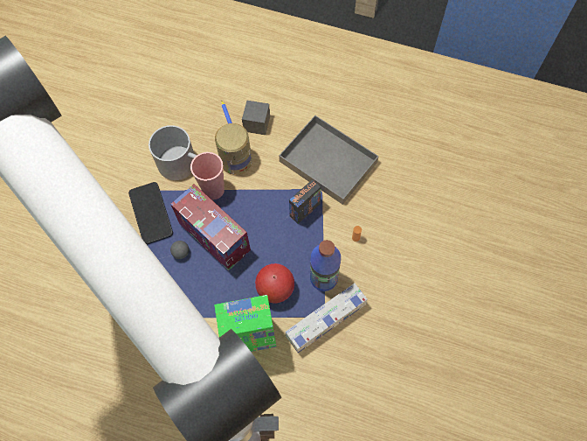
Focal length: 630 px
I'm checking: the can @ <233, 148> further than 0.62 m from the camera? yes
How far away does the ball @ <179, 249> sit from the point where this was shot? approximately 1.33 m
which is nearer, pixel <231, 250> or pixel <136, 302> pixel <136, 302>
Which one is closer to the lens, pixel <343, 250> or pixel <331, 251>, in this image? pixel <331, 251>
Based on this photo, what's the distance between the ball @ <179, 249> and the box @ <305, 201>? approximately 0.29 m
